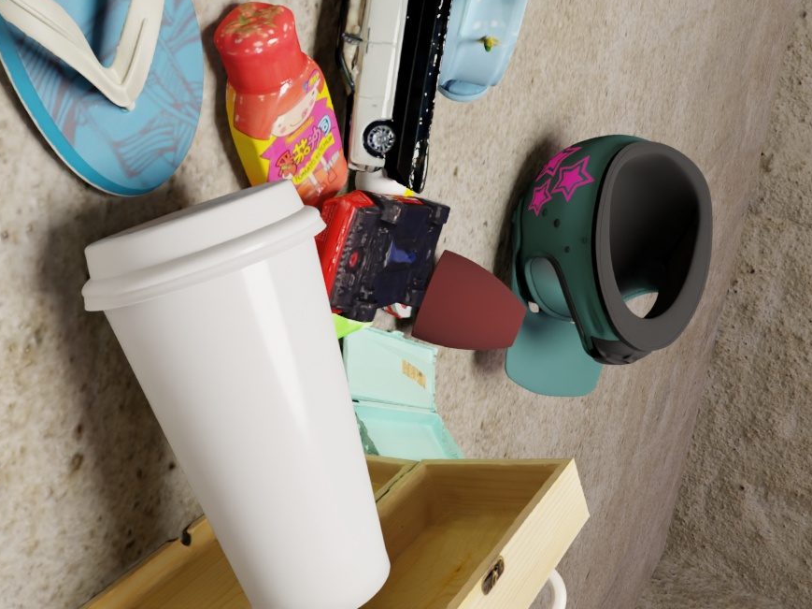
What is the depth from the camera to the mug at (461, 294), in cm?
80.1
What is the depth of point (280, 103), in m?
0.504
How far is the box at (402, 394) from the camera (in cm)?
77.1
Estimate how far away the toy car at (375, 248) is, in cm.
60.5
